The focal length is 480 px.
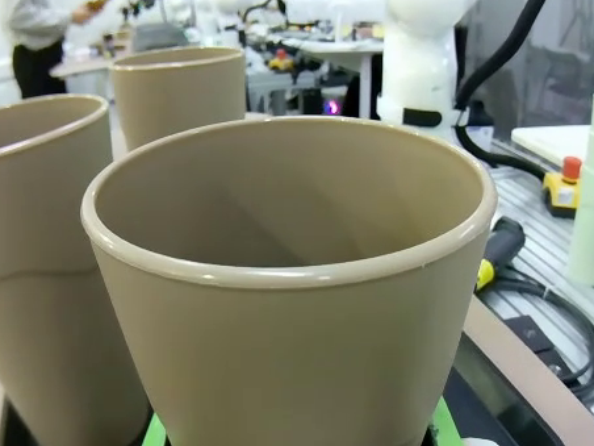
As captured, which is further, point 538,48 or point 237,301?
point 538,48

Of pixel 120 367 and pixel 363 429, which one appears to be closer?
pixel 363 429

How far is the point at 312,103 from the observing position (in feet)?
6.893

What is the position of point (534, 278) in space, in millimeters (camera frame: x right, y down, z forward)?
(310, 68, 572)

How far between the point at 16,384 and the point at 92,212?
13.5cm

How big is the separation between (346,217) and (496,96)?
3.757 metres

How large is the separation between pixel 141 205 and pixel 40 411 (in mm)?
131

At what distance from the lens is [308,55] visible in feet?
6.947

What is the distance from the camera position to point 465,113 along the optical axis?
2.181 feet

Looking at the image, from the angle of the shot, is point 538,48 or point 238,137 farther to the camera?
point 538,48

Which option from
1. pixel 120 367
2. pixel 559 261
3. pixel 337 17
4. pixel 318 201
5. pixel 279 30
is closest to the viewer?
pixel 318 201

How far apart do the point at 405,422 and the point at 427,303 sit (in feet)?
0.102

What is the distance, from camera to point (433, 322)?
7.3 cm

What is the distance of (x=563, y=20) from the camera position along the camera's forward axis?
2.632 m

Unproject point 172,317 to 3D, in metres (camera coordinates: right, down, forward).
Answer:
(-0.018, 0.014, 0.068)

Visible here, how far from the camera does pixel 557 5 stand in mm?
2617

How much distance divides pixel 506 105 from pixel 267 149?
12.160 feet

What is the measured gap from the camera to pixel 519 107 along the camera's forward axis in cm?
324.4

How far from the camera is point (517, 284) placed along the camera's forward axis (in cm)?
56.9

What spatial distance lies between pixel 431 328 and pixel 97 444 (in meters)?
0.187

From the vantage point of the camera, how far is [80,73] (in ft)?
5.266

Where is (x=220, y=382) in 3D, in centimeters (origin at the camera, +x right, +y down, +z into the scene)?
(-1.2, 2.5, 7.2)

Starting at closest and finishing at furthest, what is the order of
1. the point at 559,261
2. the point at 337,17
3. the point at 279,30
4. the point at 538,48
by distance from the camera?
the point at 559,261 → the point at 337,17 → the point at 279,30 → the point at 538,48
